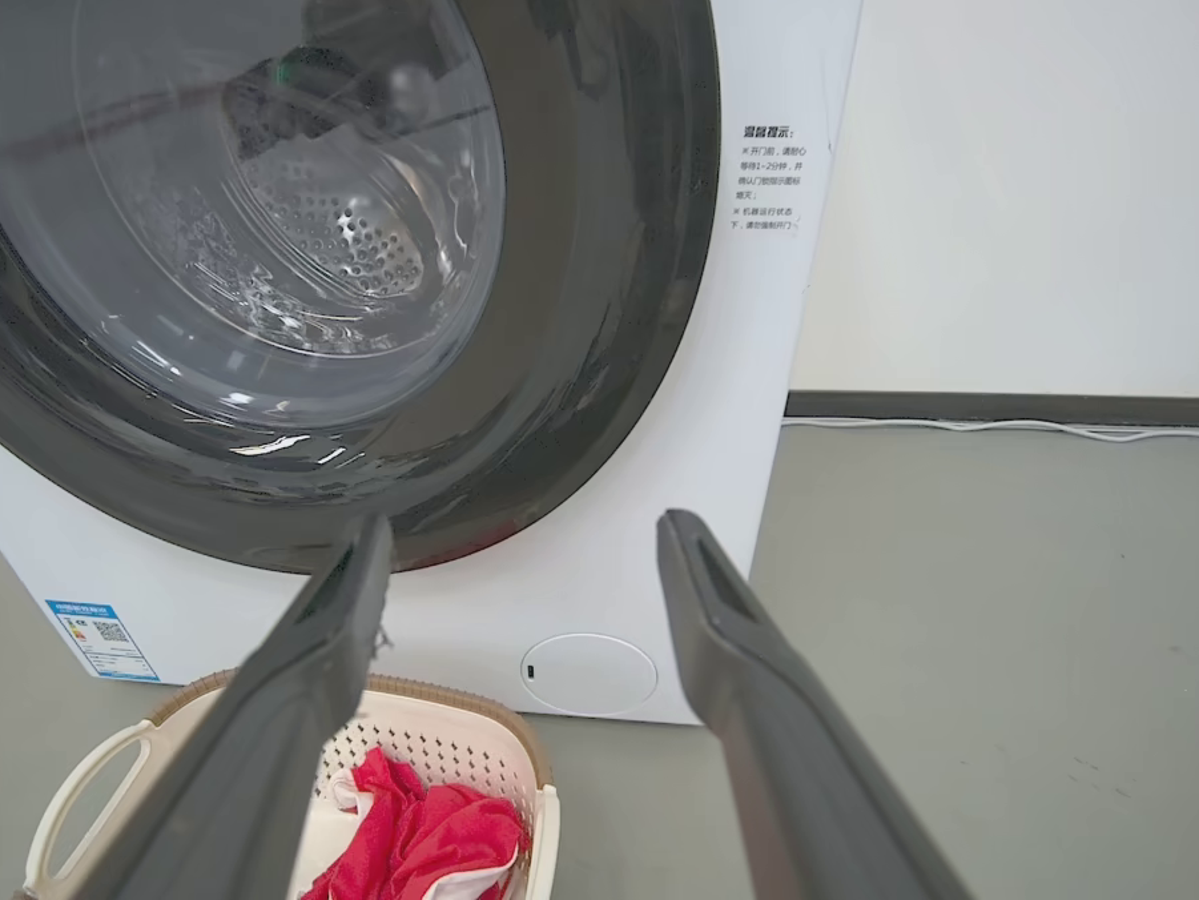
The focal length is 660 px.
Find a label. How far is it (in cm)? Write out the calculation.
Location: (764, 156)
Endpoints: (767, 125), (767, 234)
Span in the image = 234 - 125 = 109 px
Actual span ≈ 5.0 cm
Distance from the camera = focal length * actual span / span in the image = 660 * 5.0 / 109 = 30.3 cm
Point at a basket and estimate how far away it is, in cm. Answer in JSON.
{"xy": [439, 728], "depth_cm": 48.3}
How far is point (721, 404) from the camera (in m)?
0.388
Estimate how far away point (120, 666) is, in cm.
64.0
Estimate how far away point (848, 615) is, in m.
0.688
